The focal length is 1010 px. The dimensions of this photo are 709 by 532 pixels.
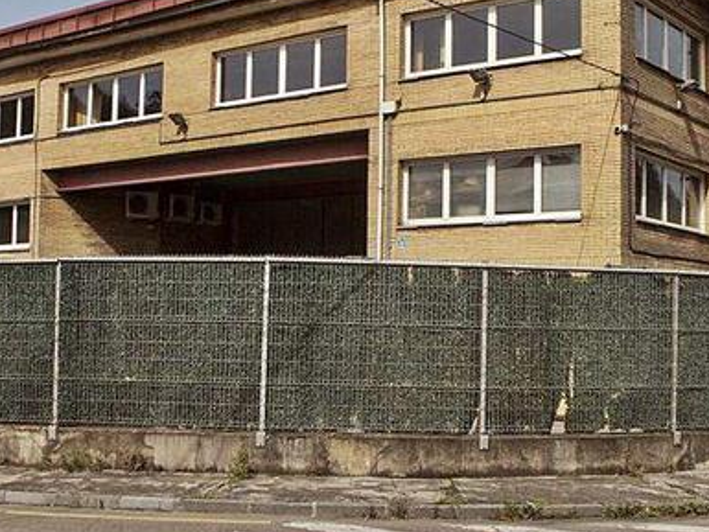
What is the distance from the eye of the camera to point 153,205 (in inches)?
1094

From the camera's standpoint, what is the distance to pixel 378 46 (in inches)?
786

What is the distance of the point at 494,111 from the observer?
59.8ft

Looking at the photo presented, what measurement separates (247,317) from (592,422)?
435 centimetres

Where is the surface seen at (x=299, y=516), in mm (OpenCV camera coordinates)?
(-529, 2439, 9892)

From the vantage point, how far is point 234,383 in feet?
38.9

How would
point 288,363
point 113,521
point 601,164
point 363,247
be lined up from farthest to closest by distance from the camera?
point 363,247 → point 601,164 → point 288,363 → point 113,521

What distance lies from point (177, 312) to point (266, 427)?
174 cm

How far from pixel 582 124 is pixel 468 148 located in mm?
2220

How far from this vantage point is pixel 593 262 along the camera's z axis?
55.2 ft

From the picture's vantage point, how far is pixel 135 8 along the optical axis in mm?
25248

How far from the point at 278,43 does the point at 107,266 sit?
11030 millimetres

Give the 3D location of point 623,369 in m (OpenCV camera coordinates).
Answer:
(3.34, 1.28, 12.35)

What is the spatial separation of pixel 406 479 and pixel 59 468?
4.08 metres

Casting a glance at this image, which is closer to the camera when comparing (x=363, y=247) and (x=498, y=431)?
(x=498, y=431)

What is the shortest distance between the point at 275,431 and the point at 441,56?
10009 millimetres

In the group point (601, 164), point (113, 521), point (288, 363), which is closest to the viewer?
point (113, 521)

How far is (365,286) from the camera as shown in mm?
11967

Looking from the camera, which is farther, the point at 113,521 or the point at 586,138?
the point at 586,138

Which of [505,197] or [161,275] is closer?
[161,275]

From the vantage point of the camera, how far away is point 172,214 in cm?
2816

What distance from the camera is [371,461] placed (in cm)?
1163

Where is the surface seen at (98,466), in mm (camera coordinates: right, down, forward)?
(-2978, 2344, 11989)
